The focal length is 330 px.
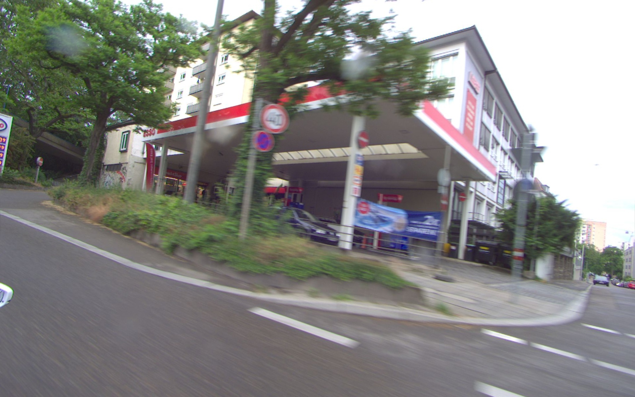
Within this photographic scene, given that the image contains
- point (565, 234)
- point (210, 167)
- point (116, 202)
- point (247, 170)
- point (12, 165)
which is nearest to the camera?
point (247, 170)

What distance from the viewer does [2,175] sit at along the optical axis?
2170 centimetres

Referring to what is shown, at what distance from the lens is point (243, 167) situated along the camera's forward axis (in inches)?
307

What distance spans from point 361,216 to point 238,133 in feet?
33.7

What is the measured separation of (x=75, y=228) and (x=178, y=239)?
4841mm

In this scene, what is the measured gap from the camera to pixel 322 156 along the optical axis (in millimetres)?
24380

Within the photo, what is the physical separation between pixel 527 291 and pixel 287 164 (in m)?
19.6

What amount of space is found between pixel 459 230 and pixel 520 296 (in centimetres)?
1535

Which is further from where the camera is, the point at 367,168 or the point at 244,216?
the point at 367,168

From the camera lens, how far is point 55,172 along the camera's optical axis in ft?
133

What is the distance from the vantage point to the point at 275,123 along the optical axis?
6.99 metres

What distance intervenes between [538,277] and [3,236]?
2220cm

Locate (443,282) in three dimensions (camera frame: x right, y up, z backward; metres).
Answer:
(3.54, -2.06, -9.33)

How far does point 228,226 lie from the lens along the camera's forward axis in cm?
744

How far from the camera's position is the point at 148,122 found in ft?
55.9

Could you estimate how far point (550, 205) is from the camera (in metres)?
18.1

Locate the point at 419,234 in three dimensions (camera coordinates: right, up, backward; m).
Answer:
(3.46, -0.89, -11.25)

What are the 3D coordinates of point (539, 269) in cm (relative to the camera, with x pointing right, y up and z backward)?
(1218, -331, -1802)

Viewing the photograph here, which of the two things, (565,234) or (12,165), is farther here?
(12,165)

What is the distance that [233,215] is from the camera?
7763 millimetres

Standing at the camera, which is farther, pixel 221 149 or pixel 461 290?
pixel 221 149

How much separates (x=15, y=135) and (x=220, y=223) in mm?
26178

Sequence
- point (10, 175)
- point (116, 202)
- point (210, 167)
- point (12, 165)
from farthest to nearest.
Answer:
point (210, 167) > point (12, 165) > point (10, 175) > point (116, 202)
